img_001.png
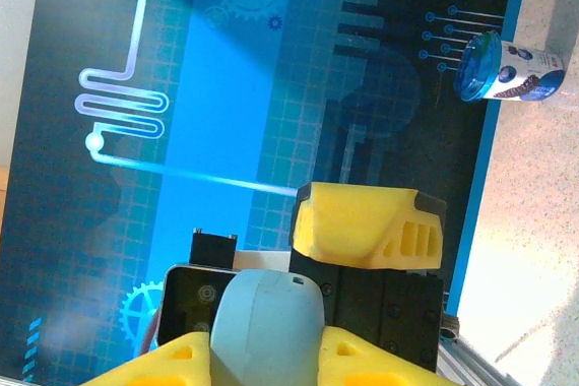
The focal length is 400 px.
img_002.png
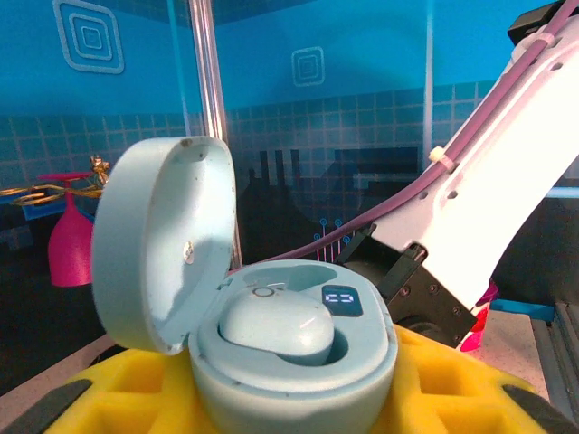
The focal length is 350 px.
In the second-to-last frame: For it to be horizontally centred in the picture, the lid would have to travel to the left.
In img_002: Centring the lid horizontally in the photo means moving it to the right.
